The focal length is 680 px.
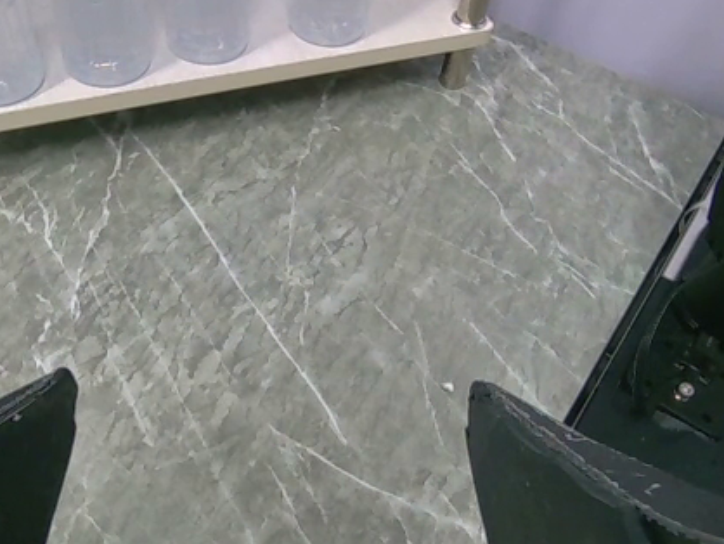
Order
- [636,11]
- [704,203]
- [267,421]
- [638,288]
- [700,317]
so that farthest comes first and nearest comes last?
1. [636,11]
2. [704,203]
3. [638,288]
4. [700,317]
5. [267,421]

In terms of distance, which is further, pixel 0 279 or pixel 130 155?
pixel 130 155

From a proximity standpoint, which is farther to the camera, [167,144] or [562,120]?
[562,120]

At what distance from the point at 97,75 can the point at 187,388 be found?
9.70 inches

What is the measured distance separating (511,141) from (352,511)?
0.373 metres

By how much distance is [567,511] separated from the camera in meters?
0.096

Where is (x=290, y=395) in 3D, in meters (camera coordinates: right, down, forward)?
(-0.047, 0.080, 0.433)

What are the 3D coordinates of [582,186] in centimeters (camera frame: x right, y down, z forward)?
(18.6, -7.2, 60.1)

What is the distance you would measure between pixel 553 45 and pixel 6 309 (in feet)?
1.920

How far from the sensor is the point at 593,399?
46.3 cm

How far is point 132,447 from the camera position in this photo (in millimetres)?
395

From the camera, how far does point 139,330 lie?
0.447 metres

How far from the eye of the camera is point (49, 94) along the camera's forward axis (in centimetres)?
48.6

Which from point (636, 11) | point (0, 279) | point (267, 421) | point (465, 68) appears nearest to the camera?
point (267, 421)

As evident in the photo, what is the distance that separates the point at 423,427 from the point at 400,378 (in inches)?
1.45

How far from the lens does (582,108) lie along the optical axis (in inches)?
26.39

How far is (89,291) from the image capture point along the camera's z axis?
46.0cm

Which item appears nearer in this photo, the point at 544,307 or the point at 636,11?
the point at 544,307

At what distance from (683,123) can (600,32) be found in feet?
0.446

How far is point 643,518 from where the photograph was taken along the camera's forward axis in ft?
0.256

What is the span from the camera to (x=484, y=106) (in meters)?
0.651

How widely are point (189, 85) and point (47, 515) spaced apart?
44.6cm

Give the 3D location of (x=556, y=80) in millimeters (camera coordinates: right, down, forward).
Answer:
(189, -186, 694)
